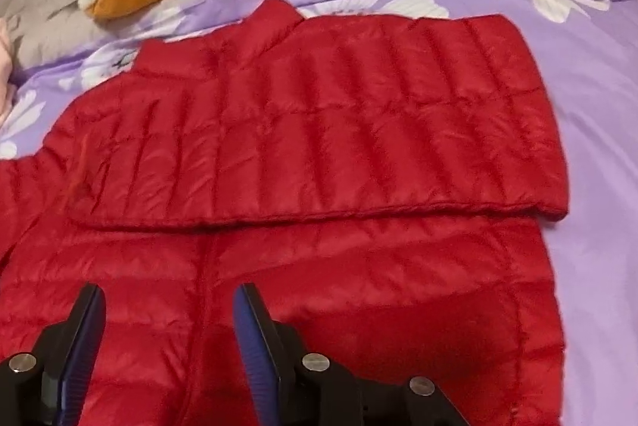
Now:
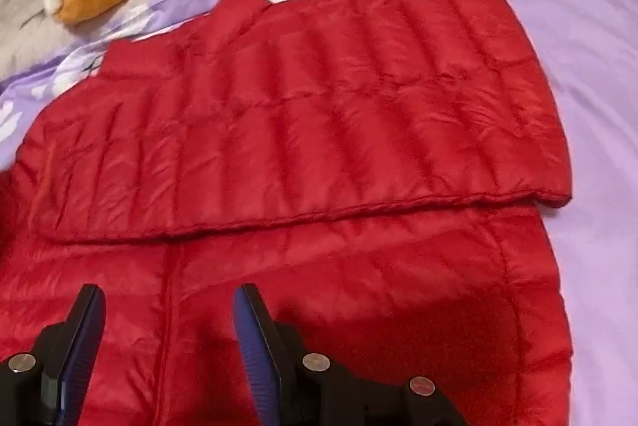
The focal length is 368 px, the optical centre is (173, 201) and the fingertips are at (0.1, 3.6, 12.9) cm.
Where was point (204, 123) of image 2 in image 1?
[242, 125]
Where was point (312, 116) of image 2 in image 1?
[343, 125]
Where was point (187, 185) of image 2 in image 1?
[226, 180]
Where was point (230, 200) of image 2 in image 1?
[267, 196]
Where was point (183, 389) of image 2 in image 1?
[215, 369]
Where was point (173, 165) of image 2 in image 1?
[212, 161]
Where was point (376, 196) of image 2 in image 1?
[399, 200]
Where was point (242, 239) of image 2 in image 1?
[277, 231]
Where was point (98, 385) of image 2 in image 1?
[131, 364]
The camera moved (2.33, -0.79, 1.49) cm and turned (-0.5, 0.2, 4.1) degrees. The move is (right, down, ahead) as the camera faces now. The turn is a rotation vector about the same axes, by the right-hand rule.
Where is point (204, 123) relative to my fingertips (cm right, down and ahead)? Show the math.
In image 1: (242, 125)
Lens distortion: too large to triangulate
Depth ≈ 23.5 cm
Right of the camera = (x − centre x) × depth ÷ focal length = (204 − 173) × 23.5 ÷ 368 = 2.0 cm
Down from the camera = (y − centre y) × depth ÷ focal length = (123 − 201) × 23.5 ÷ 368 = -5.0 cm
From the fingertips = (right, down, depth) − fingertips = (2.0, -5.0, 23.5) − (0.1, 3.6, 12.9) = (1.9, -8.6, 10.6) cm
Would the fingertips close on that exact spot? no
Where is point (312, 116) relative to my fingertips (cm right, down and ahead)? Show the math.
In image 1: (343, 125)
Lens distortion: too large to triangulate
Depth ≈ 19.1 cm
Right of the camera ≈ 7.7 cm
Down from the camera ≈ -4.7 cm
From the fingertips = (right, down, depth) − fingertips = (7.7, -4.7, 19.1) − (0.1, 3.6, 12.9) = (7.6, -8.3, 6.2) cm
Would the fingertips close on that exact spot? no
